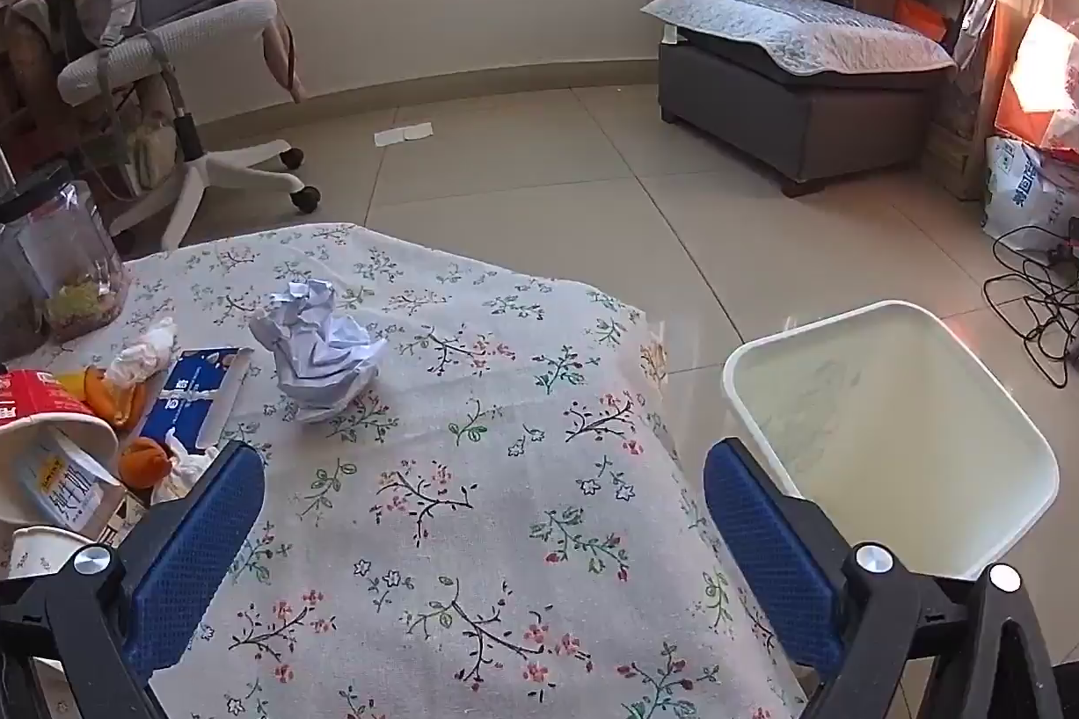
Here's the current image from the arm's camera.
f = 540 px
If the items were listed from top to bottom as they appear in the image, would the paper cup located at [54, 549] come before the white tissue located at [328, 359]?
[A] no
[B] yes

[A] no

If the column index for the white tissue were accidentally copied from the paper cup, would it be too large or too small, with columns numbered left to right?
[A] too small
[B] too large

[A] too small

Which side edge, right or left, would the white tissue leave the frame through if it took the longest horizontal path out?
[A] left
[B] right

[B] right

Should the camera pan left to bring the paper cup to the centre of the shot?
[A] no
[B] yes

[B] yes

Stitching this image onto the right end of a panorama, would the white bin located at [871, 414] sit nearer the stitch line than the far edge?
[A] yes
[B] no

[B] no

